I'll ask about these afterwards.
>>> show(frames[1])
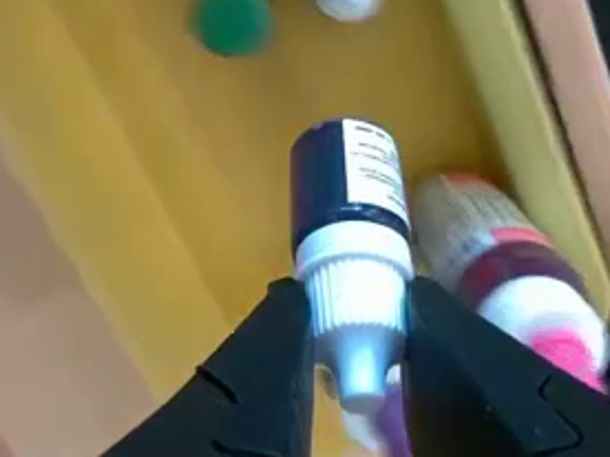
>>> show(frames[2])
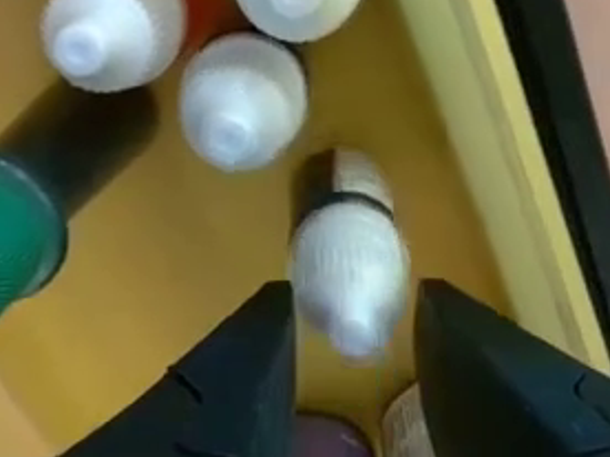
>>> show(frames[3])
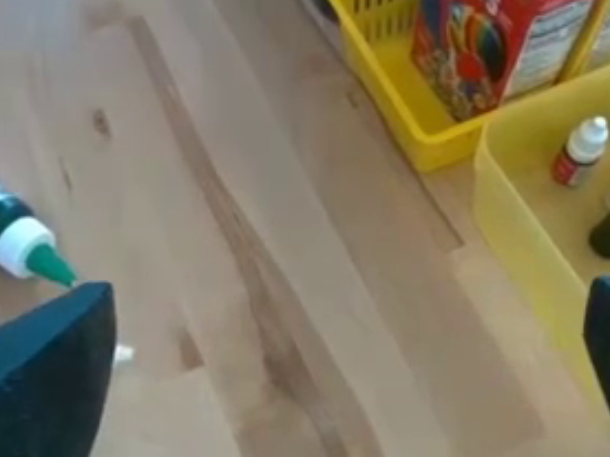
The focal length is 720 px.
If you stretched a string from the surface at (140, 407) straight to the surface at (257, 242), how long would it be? 99 millimetres
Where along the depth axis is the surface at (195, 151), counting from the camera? 397 millimetres
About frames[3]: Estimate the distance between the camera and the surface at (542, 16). 305 millimetres
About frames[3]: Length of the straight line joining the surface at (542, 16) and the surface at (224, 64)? 191 millimetres
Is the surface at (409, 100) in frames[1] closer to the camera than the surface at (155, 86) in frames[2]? No
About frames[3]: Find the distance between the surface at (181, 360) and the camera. 345 millimetres
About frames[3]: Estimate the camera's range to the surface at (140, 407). 336 millimetres
